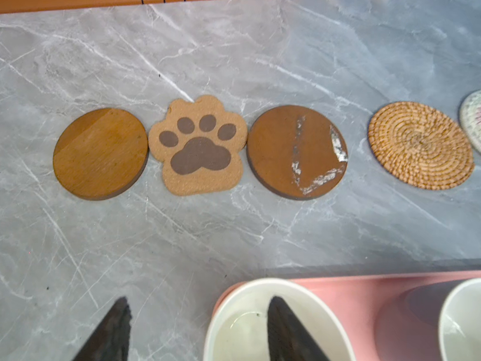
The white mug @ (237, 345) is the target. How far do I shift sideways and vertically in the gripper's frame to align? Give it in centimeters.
3.4 centimeters right, 15.3 centimeters down.

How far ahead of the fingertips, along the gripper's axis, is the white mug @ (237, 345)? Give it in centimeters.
8.2 centimeters.

